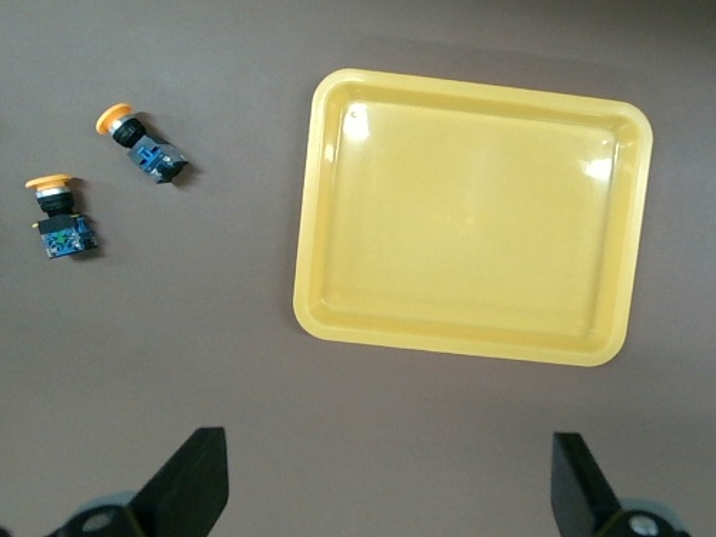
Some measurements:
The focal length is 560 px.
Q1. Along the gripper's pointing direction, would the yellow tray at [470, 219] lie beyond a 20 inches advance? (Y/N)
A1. N

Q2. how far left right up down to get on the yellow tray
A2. right: 2.2 inches; up: 1.4 inches

